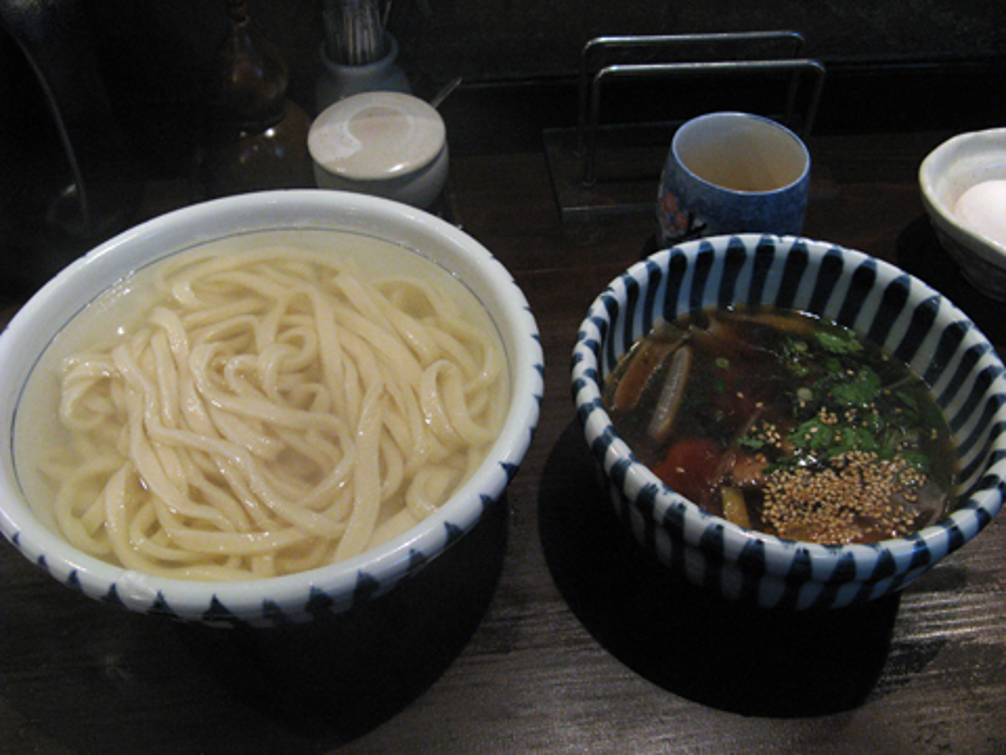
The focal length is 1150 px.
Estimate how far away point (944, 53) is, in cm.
73.2
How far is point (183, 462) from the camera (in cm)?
45.9
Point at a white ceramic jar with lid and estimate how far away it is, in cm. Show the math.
Position in the image: (382, 147)
Opposite edges: (309, 133), (447, 162)
Apparent span = √((447 - 309)² + (162 - 133)²) = 141 px
Actual span ≈ 7.4 cm
Depth = focal length × actual span / apparent span = 1150 × 7.4 / 141 = 60.4 cm
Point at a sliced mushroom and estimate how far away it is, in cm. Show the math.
Position in the image: (671, 395)
Opposite edges: (657, 441), (686, 347)
Apparent span = √((686 - 657)² + (441 - 347)²) = 98 px
Actual span ≈ 4.2 cm
Depth = focal length × actual span / apparent span = 1150 × 4.2 / 98 = 49.3 cm
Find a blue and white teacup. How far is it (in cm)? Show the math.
Position in the image: (732, 179)
Opposite edges: (659, 193), (810, 162)
Apparent span = √((810 - 659)² + (193 - 162)²) = 154 px
Actual span ≈ 7.8 cm
Depth = focal length × actual span / apparent span = 1150 × 7.8 / 154 = 58.2 cm
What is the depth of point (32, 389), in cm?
45.7
